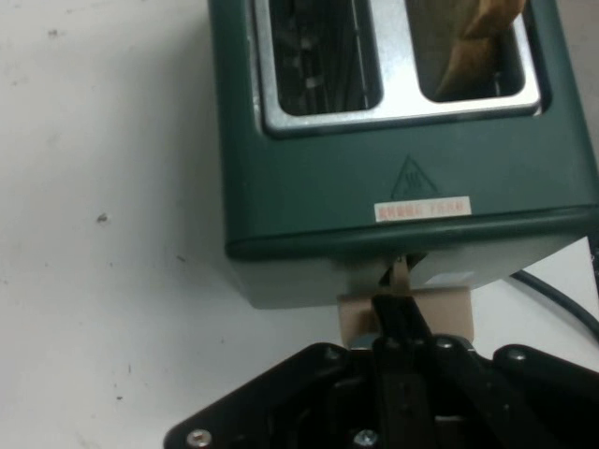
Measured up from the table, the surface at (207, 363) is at 0.0 cm.
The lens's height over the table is 33.2 cm.
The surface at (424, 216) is 15.9 cm above the table.
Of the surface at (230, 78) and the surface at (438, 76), the surface at (438, 76) is lower.
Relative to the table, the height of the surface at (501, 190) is 15.9 cm.
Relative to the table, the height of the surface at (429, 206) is 15.9 cm.
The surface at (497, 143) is 15.9 cm above the table.
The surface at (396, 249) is 15.2 cm above the table.
